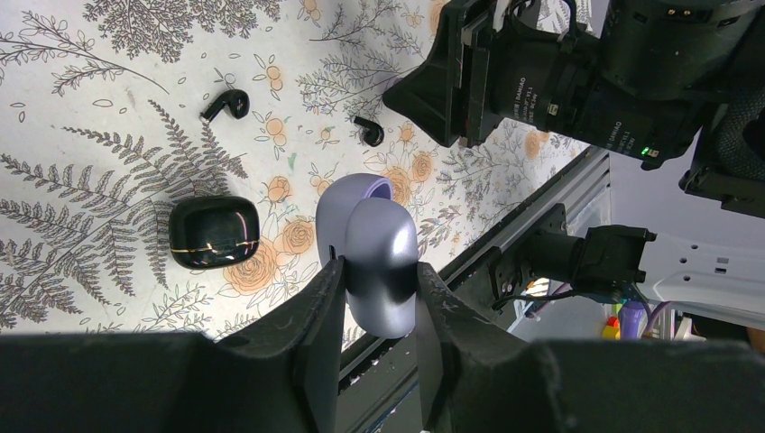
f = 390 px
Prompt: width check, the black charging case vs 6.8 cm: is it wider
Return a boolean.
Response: False

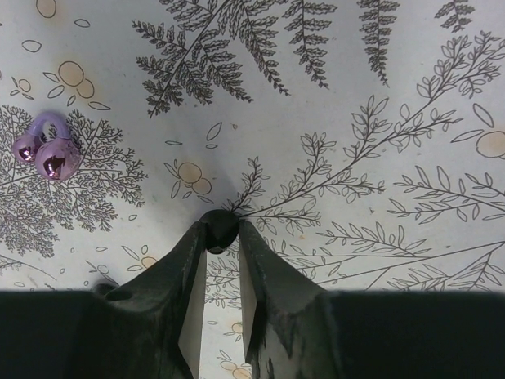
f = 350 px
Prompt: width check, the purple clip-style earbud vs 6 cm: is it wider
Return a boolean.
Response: False

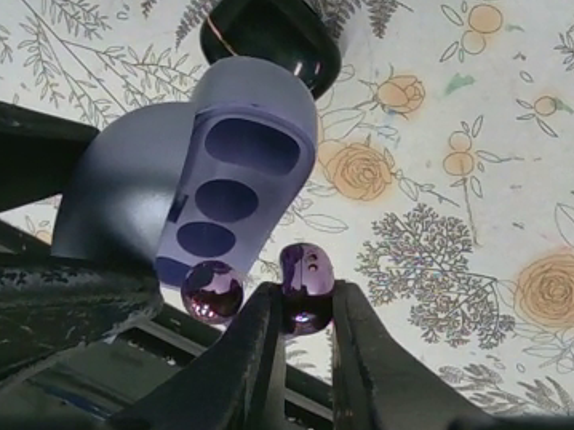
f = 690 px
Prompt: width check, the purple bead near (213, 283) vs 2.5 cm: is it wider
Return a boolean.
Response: False

